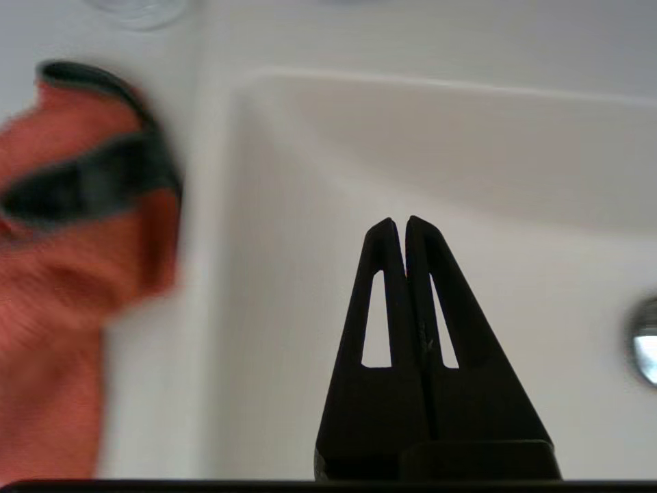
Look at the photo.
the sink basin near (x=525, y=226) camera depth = 28.5 cm
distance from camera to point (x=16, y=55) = 26.4 cm
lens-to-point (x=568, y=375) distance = 26.7 cm
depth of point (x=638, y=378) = 26.8 cm
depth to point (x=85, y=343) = 22.1 cm
